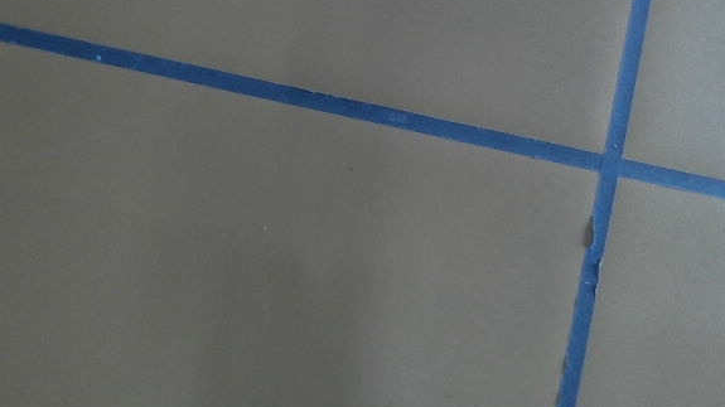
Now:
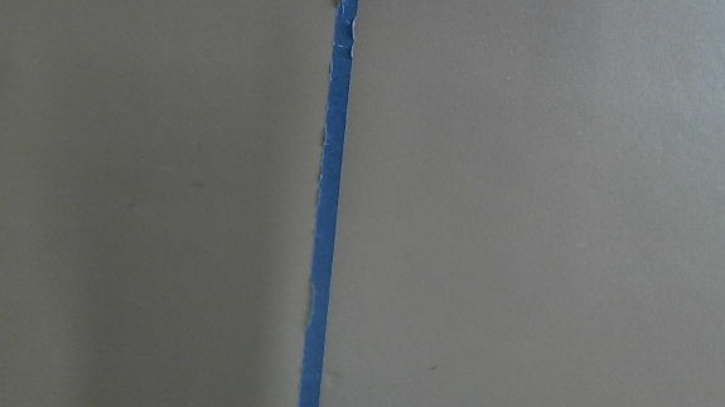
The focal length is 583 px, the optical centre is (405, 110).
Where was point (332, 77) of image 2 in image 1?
[576, 310]
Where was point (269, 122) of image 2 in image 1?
[516, 346]
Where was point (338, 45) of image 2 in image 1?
[585, 282]
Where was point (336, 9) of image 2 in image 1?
[585, 249]
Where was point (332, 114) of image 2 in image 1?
[573, 344]
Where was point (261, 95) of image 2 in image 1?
[512, 319]
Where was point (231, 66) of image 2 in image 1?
[488, 290]
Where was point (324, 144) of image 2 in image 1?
[563, 371]
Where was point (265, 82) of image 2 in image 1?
[516, 308]
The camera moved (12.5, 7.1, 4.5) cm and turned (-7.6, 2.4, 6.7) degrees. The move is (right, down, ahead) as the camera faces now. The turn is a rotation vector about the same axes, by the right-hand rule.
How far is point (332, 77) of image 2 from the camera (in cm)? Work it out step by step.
Same point in image 1: (576, 310)
Lens distortion: small
With the camera's turn undone = (576, 310) rotated by (7.6, -2.4, -6.7) degrees = (561, 207)
Disparity in x = 561 - 332 = 229 px
Pixels from centre = 561 - 405 = 156 px
Depth = (focal length * move right - pixels from centre * move ahead) / disparity = (583 * 12.5 - 156 * 4.5) / 229 = (7287.5 - 702) / 229 = 6585.5 / 229 = 28.8 cm
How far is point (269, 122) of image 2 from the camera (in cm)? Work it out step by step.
Same point in image 1: (516, 346)
Lens distortion: small
With the camera's turn undone = (516, 346) rotated by (7.6, -2.4, -6.7) degrees = (508, 247)
Disparity in x = 508 - 269 = 239 px
Pixels from centre = 508 - 405 = 103 px
Depth = (focal length * move right - pixels from centre * move ahead) / disparity = (583 * 12.5 - 103 * 4.5) / 239 = (7287.5 - 463.5) / 239 = 6824 / 239 = 28.6 cm
